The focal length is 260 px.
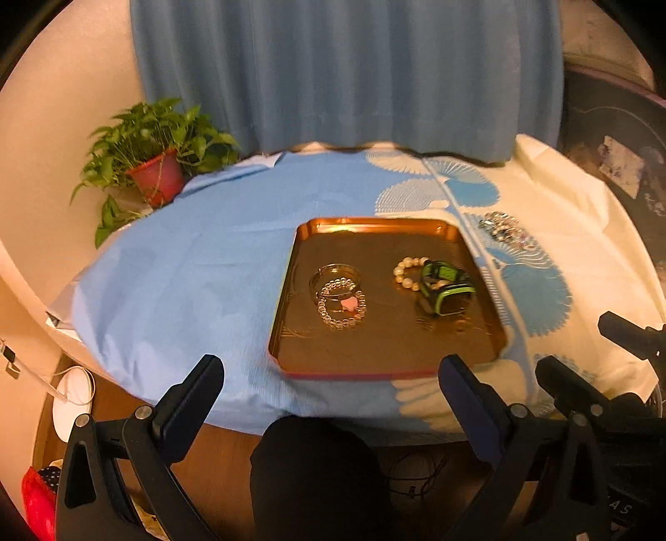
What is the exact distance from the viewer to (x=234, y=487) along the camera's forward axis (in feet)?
1.76

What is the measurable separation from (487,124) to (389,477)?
3.182 ft

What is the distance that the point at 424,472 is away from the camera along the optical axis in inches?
20.30

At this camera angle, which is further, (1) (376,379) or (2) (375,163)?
(2) (375,163)

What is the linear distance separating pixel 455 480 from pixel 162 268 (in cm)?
85.3

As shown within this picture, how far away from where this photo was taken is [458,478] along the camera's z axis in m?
0.48

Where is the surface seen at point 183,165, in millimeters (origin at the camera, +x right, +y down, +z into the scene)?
(-398, -316, 553)

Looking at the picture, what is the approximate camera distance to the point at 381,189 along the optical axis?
49.5 centimetres

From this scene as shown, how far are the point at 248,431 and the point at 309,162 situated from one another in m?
0.63

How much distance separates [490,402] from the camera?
0.226ft

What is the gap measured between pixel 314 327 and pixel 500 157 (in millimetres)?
694

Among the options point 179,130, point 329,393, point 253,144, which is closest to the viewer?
point 329,393

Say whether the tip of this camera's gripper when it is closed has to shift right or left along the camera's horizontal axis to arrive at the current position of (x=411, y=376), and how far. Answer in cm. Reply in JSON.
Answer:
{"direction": "right", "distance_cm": 7.7}

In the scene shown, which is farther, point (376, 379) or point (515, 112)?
point (515, 112)

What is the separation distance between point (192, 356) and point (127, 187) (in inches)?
22.70

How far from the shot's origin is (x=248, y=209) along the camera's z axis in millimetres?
478

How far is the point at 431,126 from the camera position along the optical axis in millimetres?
544

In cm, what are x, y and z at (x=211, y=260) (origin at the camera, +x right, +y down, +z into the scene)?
(-19.2, -3.5, 37.7)

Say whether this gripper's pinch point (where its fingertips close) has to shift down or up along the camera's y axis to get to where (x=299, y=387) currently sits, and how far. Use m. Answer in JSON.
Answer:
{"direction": "down", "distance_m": 0.066}

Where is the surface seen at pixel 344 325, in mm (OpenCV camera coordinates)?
(14, 47, 280)

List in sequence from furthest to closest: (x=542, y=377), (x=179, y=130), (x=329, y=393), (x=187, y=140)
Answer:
1. (x=187, y=140)
2. (x=179, y=130)
3. (x=329, y=393)
4. (x=542, y=377)

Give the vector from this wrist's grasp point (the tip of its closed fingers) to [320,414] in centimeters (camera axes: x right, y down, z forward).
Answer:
(-1.0, 8.9, 8.9)

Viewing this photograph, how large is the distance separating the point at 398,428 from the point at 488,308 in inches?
6.75

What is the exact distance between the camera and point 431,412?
8.12 inches

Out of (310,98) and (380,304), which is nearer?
(380,304)

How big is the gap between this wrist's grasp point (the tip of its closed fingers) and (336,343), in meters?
0.14

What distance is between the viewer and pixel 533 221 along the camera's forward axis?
15.72 inches
